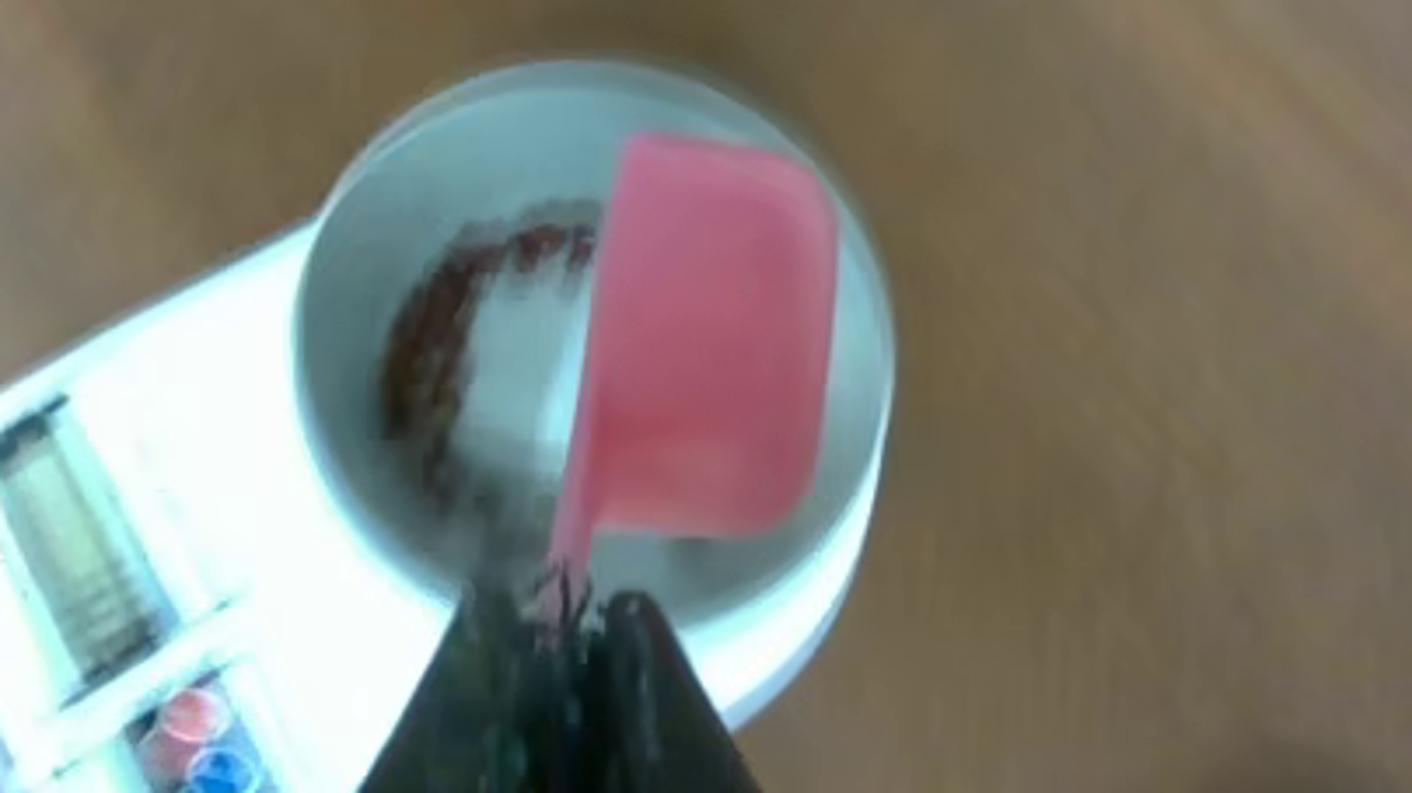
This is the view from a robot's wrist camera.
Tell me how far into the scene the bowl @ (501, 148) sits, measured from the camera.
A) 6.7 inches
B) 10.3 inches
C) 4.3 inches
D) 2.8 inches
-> B
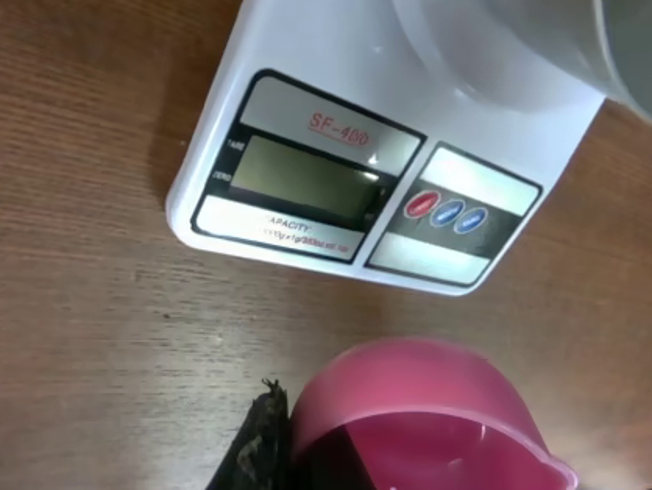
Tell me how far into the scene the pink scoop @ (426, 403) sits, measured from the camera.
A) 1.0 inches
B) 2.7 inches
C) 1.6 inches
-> B
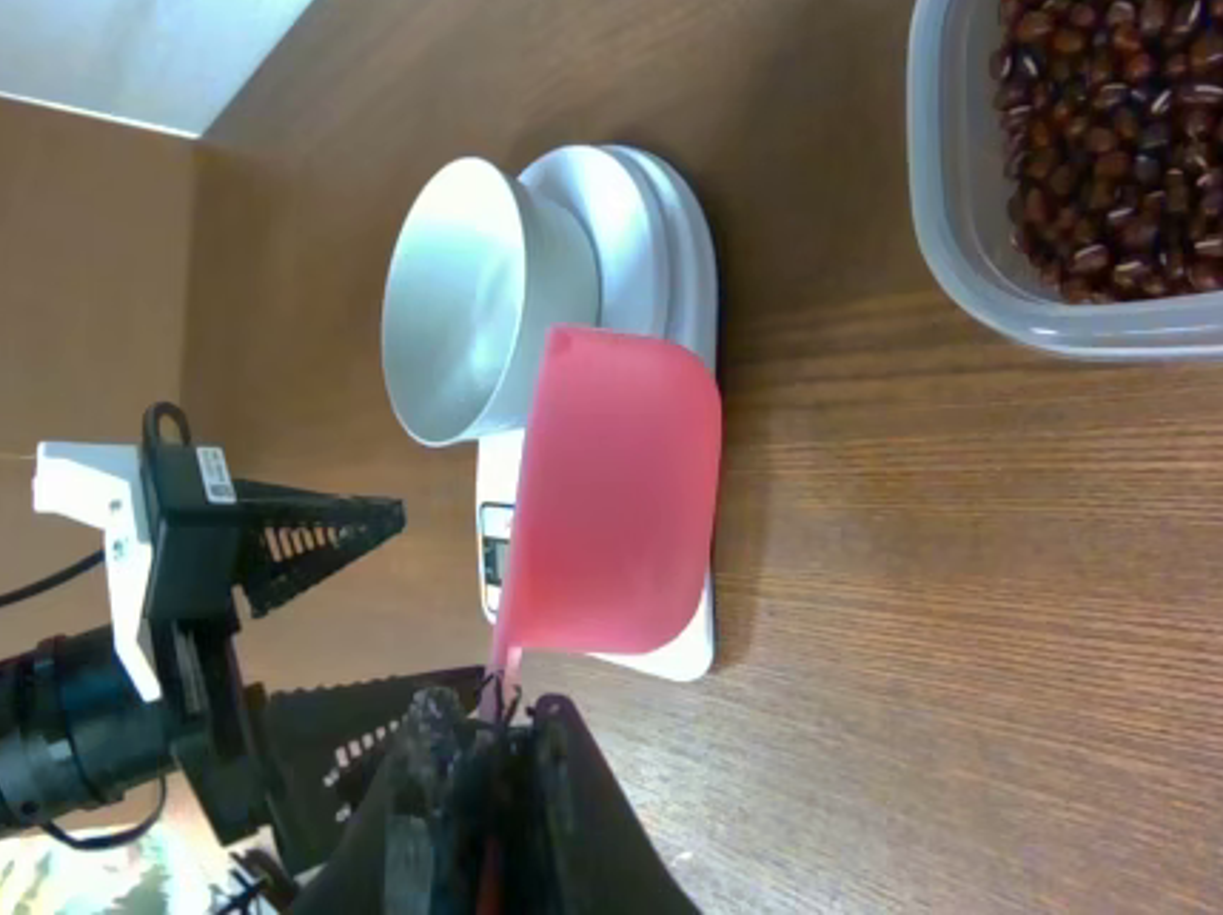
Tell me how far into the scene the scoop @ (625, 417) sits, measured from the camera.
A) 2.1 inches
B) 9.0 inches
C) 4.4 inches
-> C
